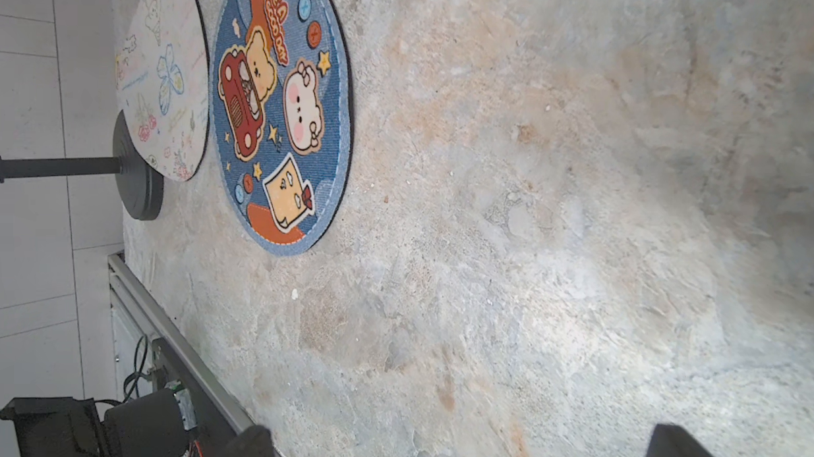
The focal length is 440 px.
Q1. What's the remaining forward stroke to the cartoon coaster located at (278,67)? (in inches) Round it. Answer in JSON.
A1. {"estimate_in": 9}

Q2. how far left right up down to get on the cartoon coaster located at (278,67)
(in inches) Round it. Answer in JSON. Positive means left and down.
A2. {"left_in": 5, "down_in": -1}

